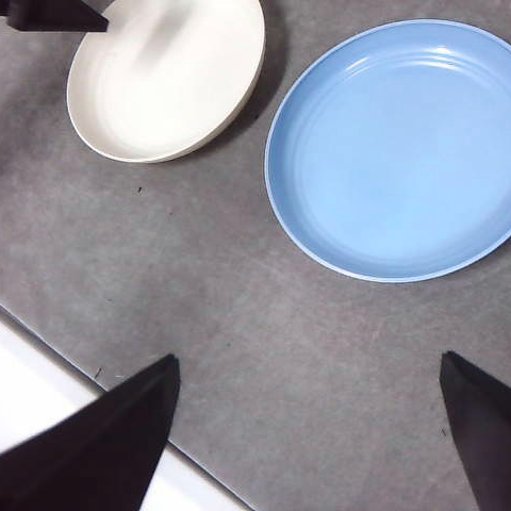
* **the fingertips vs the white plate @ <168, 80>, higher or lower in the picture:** Lower
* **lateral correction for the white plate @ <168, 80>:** Left
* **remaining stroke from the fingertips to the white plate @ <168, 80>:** 14 inches
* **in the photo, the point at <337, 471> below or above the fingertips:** Below
